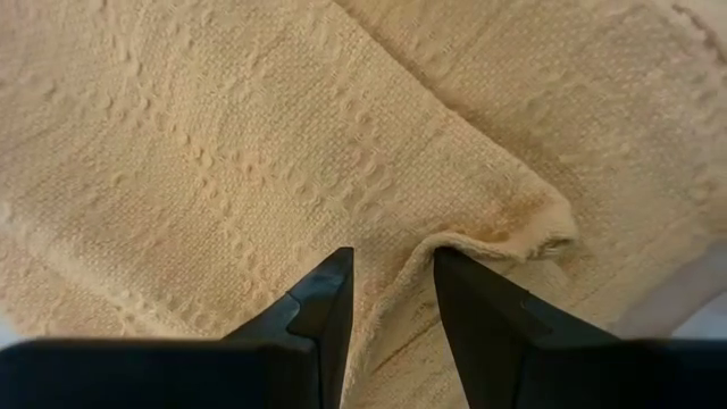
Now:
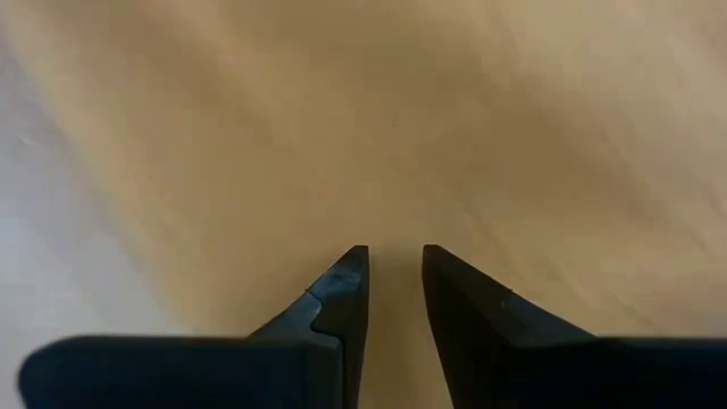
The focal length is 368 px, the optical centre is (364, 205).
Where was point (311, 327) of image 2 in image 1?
on the gripper
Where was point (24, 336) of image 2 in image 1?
hidden
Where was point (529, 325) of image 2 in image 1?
on the gripper
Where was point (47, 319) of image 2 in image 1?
hidden
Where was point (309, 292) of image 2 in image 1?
on the gripper
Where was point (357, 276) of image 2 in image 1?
on the gripper
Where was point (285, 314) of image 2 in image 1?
on the gripper
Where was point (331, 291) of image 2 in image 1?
on the gripper
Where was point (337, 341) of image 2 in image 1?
on the gripper
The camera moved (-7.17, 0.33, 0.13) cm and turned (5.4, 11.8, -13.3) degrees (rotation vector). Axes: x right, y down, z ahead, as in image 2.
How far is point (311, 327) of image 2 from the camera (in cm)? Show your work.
Same point in image 1: it moves with the camera, so can't triangulate
Depth ≈ 6.0 cm
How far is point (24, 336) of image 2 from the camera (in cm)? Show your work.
Same point in image 1: hidden, so can't triangulate
Depth ≈ 12.5 cm
